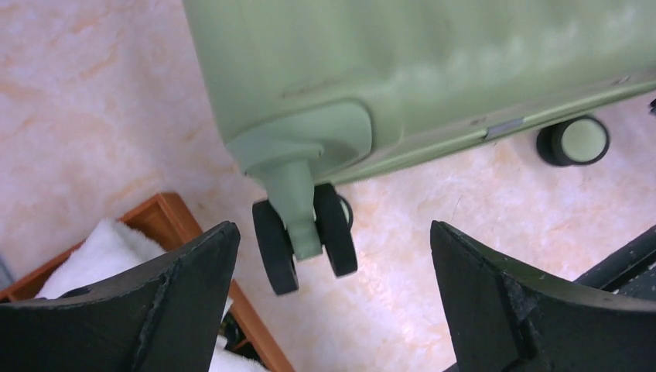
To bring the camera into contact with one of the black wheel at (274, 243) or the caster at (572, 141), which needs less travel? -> The black wheel.
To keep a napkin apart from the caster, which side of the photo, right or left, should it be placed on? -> Left.
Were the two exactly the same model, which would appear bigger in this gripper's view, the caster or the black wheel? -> The black wheel.
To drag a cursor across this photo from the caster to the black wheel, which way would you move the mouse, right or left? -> Left.
